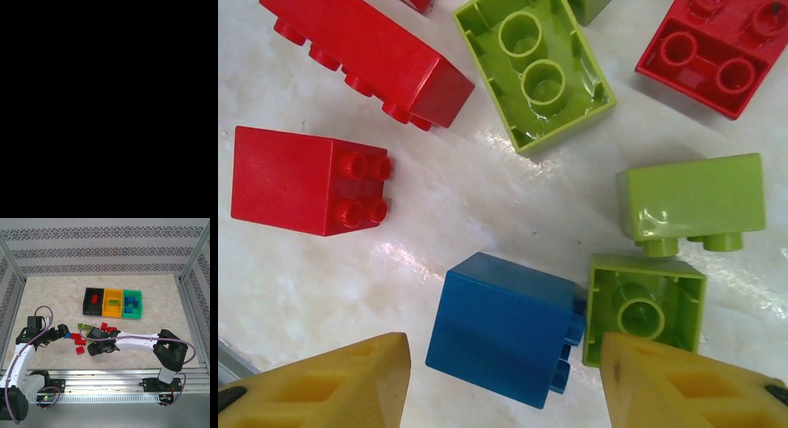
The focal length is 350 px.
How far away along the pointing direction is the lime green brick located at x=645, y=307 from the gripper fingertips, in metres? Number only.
0.015

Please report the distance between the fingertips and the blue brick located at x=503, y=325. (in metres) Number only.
0.009

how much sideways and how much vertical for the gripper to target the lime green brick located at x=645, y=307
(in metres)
right by 0.043 / up by 0.001

